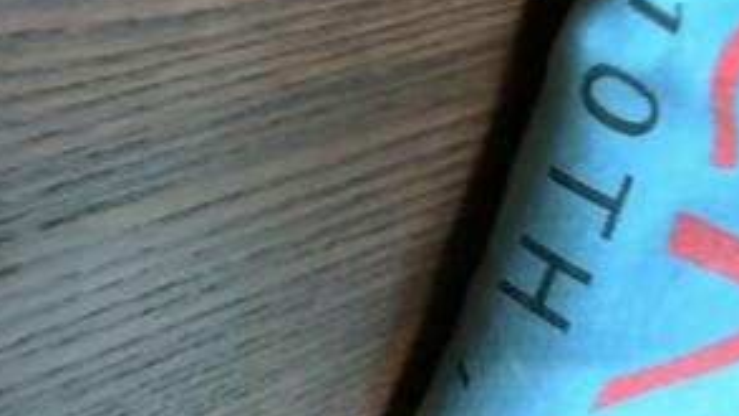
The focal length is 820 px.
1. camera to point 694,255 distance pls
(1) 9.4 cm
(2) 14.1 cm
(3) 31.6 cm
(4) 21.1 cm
2
